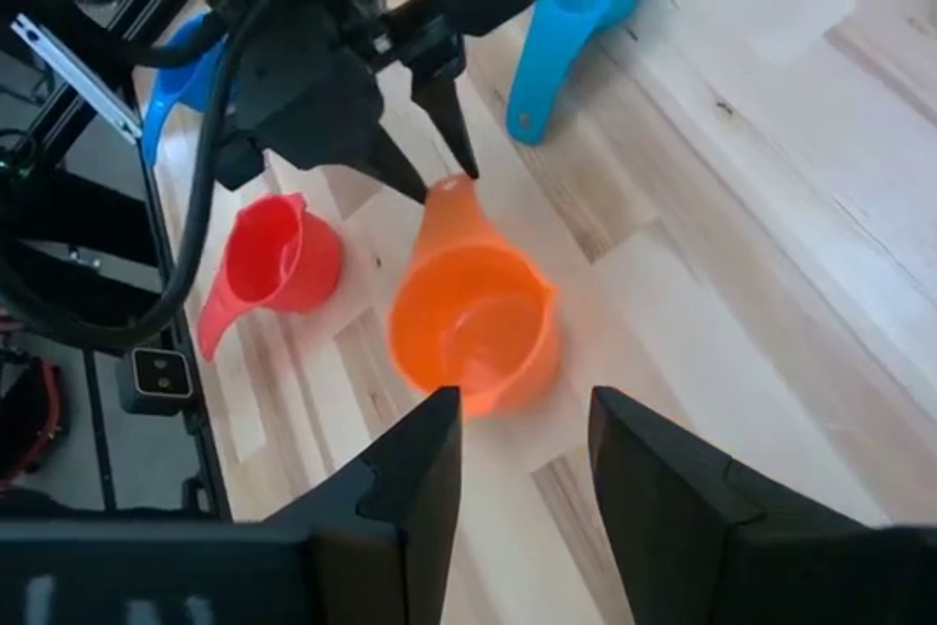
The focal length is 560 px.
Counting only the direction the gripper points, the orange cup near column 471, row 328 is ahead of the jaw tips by 21.7 cm.
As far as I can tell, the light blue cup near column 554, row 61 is 32.5 cm from the camera.
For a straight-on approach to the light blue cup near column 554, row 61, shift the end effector 3.6 cm right and 8.1 cm up.
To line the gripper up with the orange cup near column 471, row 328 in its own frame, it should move 1.2 cm left and 6.8 cm down.
